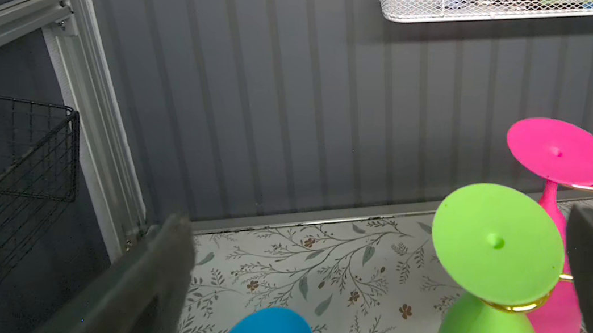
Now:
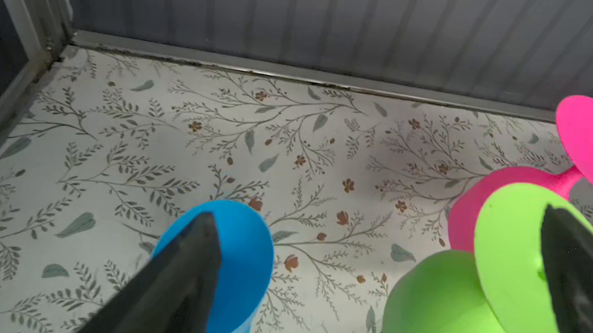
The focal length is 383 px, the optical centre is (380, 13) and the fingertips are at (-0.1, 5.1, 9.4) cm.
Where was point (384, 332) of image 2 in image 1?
out of view
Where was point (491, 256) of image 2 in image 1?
[449, 248]
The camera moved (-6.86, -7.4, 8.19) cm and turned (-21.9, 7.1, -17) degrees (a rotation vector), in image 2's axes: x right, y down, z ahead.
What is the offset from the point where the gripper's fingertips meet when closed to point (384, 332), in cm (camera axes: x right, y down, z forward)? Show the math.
Same point in image 1: out of view, so can't triangulate
Estimated depth ≈ 27.5 cm
Right of the camera ≈ 0.3 cm
Down from the camera ≈ 21.5 cm
Offset = (right, down, depth) − fingertips = (0.3, 21.5, 27.5) − (-0.1, 5.1, 9.4) = (0.4, 16.4, 18.1) cm
Would closing now pinch that exact spot? no
